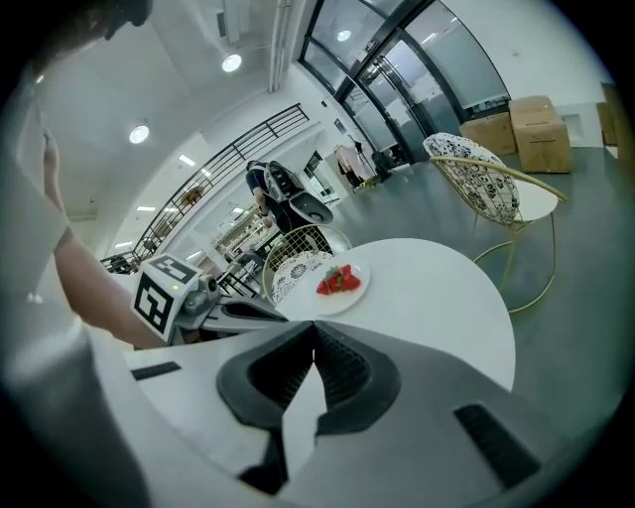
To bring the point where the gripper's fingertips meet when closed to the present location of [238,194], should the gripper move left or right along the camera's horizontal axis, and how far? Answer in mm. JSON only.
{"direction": "left", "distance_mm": 2310}

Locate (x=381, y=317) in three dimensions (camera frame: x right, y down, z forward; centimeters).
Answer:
(10.0, 10.3, 21.1)

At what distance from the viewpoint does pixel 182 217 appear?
3.634 m

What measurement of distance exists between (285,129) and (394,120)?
3194 mm

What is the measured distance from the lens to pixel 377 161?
134.60 inches

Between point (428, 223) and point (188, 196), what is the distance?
594.1 cm

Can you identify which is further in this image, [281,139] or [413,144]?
[281,139]

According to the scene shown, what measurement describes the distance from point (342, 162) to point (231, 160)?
334.8 cm

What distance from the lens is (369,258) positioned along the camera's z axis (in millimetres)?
347

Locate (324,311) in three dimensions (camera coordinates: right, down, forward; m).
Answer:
(0.016, 0.124, 0.296)

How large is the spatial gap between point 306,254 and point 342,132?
4.414 metres

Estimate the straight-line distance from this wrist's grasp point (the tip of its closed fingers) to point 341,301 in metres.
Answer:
0.193

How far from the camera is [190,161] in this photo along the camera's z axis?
3436mm

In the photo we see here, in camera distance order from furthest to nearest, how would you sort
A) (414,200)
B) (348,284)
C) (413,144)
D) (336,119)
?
(336,119)
(413,144)
(414,200)
(348,284)

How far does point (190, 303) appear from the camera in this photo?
0.137 m

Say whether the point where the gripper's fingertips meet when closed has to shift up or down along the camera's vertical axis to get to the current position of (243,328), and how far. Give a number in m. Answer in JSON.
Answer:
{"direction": "down", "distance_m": 0.035}

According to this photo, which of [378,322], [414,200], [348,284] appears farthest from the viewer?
[414,200]

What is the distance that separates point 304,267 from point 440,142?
33.28 inches

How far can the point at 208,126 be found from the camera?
3288 mm

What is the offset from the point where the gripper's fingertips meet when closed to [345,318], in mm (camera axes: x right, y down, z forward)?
(58, 69, 145)

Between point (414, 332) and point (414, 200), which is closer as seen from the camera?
point (414, 332)

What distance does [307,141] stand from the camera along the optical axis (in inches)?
163.67

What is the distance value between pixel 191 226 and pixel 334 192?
15.615ft

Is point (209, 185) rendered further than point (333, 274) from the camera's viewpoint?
Yes

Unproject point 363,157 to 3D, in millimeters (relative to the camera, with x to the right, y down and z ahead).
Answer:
(1249, -2499, 3550)

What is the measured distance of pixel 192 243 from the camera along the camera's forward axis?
3940 millimetres

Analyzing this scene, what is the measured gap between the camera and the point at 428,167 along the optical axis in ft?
8.004
